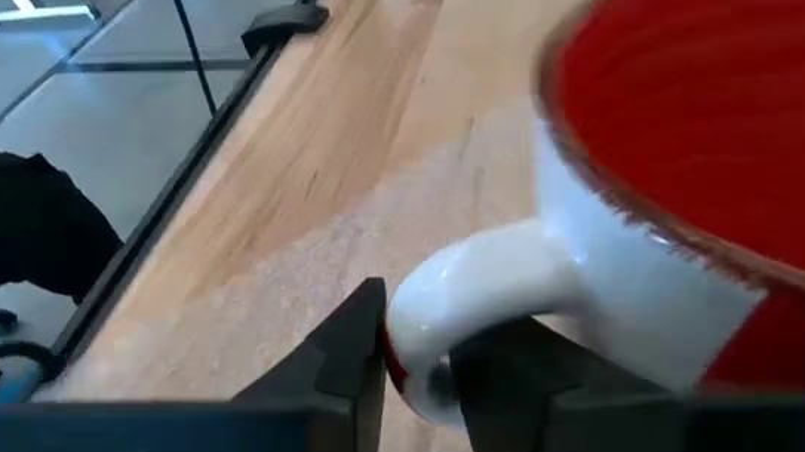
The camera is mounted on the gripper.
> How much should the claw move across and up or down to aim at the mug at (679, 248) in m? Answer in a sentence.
Pointing the fingers straight at the mug at (679, 248) calls for a shift of 0.031 metres to the right and 0.030 metres up.
